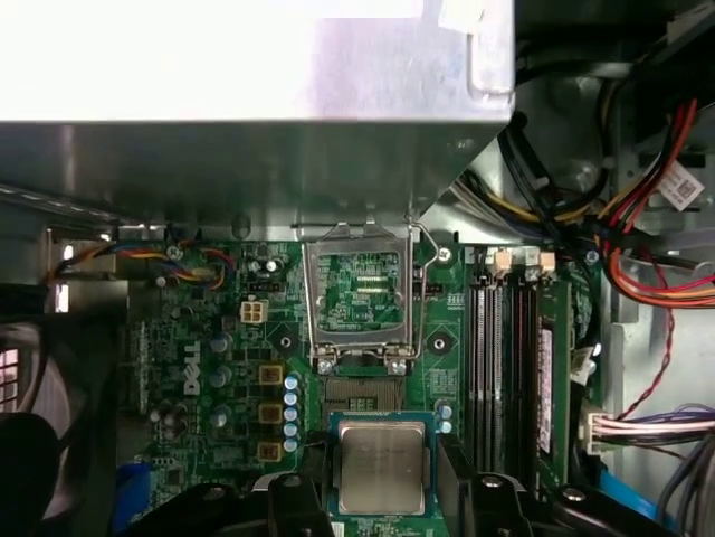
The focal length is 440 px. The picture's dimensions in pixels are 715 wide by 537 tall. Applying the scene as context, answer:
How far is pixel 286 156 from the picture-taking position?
0.099 m

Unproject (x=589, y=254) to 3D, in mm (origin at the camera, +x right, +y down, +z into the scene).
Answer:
(114, -10, 216)

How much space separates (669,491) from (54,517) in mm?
216

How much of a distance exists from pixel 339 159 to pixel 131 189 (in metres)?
0.076

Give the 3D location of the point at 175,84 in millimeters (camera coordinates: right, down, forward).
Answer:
(-32, -33, 77)

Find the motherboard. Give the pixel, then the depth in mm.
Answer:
(213, 369), 217 mm

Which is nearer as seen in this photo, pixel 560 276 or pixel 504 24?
pixel 504 24

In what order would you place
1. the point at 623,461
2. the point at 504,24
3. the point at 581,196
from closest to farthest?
1. the point at 504,24
2. the point at 581,196
3. the point at 623,461

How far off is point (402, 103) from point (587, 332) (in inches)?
6.93

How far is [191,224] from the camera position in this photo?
0.219 meters

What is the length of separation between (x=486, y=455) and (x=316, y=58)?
19.9cm

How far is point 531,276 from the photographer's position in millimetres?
200

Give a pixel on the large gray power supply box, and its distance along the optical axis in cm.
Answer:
(258, 101), 7.7 cm

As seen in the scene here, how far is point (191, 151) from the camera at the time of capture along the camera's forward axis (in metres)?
0.096

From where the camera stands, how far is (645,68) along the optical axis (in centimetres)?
15.8

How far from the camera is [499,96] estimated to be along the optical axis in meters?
0.076

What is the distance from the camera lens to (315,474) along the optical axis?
0.122 metres

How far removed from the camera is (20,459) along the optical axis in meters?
0.122

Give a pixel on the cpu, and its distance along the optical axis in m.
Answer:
[381,465], 0.152 m
